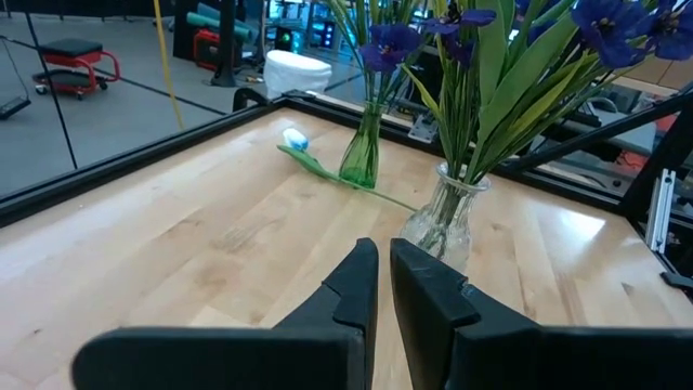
Tell me: is the green vase near 360,160 closer to or farther from the camera than the purple bloom near 395,38?
Farther.
Is the purple bloom near 395,38 too broad to fit between fingers with a 0.053 m opening?
No.
Down or up in the picture: which way must the purple bloom near 395,38 go to end up at the green vase near 360,160?
Down.
